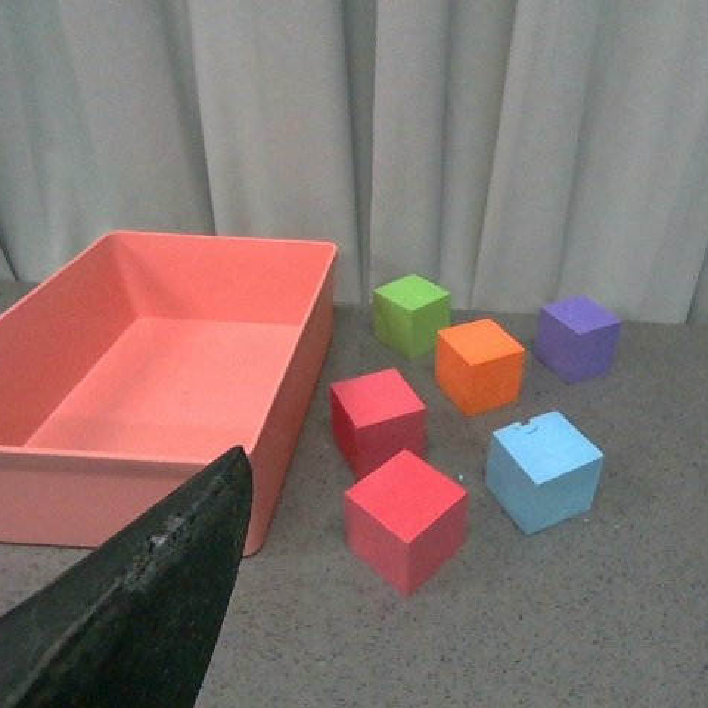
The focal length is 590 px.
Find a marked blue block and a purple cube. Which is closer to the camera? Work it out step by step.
Marked blue block: at (543, 465), depth ≈ 41.9 cm
Purple cube: at (578, 332), depth ≈ 57.4 cm
Depths: 41.9 < 57.4
Answer: marked blue block
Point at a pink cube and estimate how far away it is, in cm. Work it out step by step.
Location: (404, 512)
Endpoints: (363, 559), (446, 477)
Span in pixels = √((446 − 363)² + (559 − 477)²) = 117 px
True span ≈ 8.1 cm
Depth = focal length × true span / span in pixels = 590 × 8.1 / 117 = 40.8 cm
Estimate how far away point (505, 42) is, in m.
0.58
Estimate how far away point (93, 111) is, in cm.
59.6
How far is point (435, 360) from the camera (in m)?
0.58
